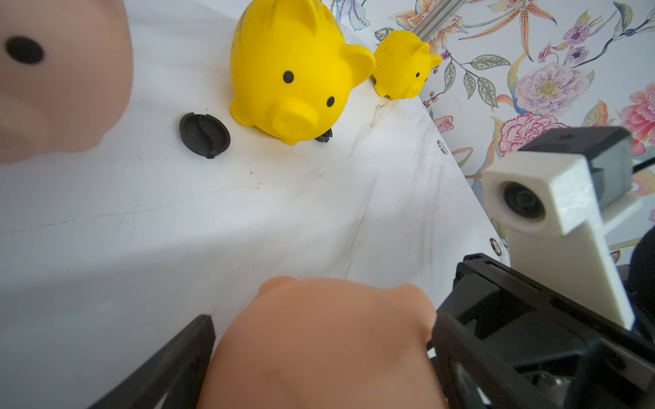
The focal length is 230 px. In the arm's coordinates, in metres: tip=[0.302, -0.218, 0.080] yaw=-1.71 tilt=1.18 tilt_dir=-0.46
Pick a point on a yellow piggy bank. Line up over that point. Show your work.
Yellow piggy bank: at (296, 70)
Where the gripper would land: (254, 342)
Offset right in the picture ≈ -0.029 m, after correcting for the viewing angle (in raw pixels, the point is right of the landing spot)
Offset up in the picture ≈ 0.143 m
Picture right, in the arm's axes = (cos(yaw), sin(yaw)) = (cos(-1.71), sin(-1.71)) = (-0.139, -0.990)
Picture up, in the arm's axes = (-sin(yaw), cos(yaw)) = (0.990, -0.139)
Move = offset right × picture right + offset up × picture up = -0.029 × (-0.139, -0.990) + 0.143 × (0.990, -0.139) = (0.146, 0.009) m
Goal = tip + move = (0.302, -0.218) + (0.146, 0.009) = (0.448, -0.209) m
Length of the move = √(0.146² + 0.009²) = 0.146 m
Lined up already (within 0.02 m)? 0.146 ≥ 0.02, so no
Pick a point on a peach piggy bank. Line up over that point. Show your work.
Peach piggy bank: at (67, 44)
Where the gripper would land: (254, 342)
Offset right in the picture ≈ -0.111 m
Offset up in the picture ≈ 0.070 m
Picture right, in the arm's axes = (cos(yaw), sin(yaw)) = (cos(-1.71), sin(-1.71)) = (-0.139, -0.990)
Picture up, in the arm's axes = (-sin(yaw), cos(yaw)) = (0.990, -0.139)
Move = offset right × picture right + offset up × picture up = -0.111 × (-0.139, -0.990) + 0.070 × (0.990, -0.139) = (0.085, 0.100) m
Goal = tip + move = (0.302, -0.218) + (0.085, 0.100) = (0.387, -0.118) m
Length of the move = √(0.085² + 0.100²) = 0.131 m
Lined up already (within 0.02 m)? 0.131 ≥ 0.02, so no
